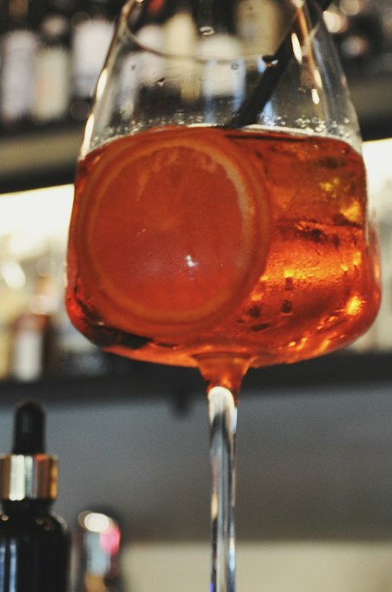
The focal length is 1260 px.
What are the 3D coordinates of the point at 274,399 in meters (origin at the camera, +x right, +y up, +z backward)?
(0.16, -0.22, -2.62)

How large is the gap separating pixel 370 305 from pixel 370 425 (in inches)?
72.6

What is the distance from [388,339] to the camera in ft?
7.23

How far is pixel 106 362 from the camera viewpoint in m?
2.42

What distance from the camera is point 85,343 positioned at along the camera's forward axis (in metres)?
2.46

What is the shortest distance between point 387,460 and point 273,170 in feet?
6.28

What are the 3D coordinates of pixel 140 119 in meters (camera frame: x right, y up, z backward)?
(-0.03, 0.10, -0.68)

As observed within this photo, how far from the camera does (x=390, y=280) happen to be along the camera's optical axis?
2.25 meters

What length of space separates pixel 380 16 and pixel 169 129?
173cm

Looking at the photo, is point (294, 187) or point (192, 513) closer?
point (294, 187)

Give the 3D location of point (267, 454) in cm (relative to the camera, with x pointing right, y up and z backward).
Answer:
(15, -33, -261)

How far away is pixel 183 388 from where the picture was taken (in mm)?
2366

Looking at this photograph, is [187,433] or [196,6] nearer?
[196,6]

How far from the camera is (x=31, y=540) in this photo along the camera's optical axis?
73 centimetres

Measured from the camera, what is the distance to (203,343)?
0.66 m

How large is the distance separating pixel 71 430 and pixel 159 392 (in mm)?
447

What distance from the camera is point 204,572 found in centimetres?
265

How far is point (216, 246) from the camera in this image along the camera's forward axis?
62 cm

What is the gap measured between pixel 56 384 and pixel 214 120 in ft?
5.87

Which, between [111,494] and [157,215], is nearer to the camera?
[157,215]

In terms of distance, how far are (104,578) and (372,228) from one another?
2.02 m
